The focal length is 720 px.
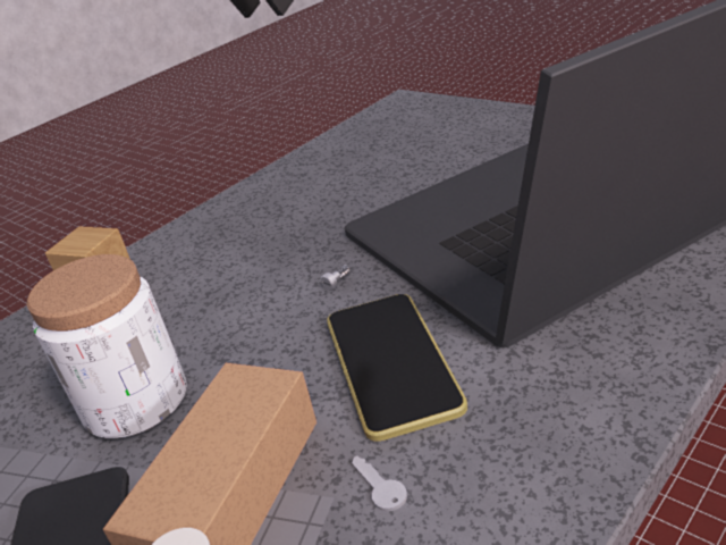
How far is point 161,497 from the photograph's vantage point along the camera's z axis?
1.322ft

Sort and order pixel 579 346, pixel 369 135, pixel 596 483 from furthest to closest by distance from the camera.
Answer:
pixel 369 135 → pixel 579 346 → pixel 596 483

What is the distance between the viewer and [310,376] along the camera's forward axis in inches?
21.40

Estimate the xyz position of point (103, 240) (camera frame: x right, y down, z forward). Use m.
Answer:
(-0.246, -0.031, 0.685)

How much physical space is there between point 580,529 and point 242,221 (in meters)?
0.495

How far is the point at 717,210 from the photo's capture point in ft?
1.927

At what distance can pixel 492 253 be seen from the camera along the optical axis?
617 mm

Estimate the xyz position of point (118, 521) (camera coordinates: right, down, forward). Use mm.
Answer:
(-133, 136, 394)

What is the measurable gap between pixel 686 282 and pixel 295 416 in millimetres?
322

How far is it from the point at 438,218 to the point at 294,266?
0.472 ft

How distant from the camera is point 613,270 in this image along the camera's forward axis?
1.802ft

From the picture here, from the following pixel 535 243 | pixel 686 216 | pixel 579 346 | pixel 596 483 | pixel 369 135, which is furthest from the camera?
pixel 369 135

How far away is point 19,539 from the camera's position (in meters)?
0.447

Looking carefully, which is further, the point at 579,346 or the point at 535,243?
the point at 579,346

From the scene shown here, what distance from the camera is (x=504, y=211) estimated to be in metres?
0.676

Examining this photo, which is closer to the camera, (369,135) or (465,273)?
(465,273)

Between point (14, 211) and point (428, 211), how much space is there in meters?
2.259

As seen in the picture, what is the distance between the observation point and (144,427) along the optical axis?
0.515 metres

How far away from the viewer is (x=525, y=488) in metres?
0.425

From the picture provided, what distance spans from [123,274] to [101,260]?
0.108ft

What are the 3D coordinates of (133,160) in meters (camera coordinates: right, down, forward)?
(-0.881, -0.429, 2.767)

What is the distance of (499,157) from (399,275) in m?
0.221

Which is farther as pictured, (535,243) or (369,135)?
(369,135)
